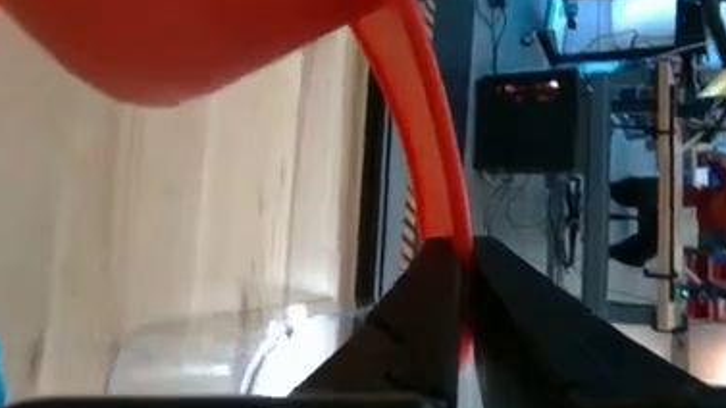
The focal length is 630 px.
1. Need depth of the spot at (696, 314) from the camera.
2804 mm.
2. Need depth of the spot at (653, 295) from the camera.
2825 mm.
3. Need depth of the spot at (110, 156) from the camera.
340 mm.
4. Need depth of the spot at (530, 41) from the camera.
3040 mm.
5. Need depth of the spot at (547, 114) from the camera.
2491 mm.
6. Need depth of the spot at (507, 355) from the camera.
75 mm.
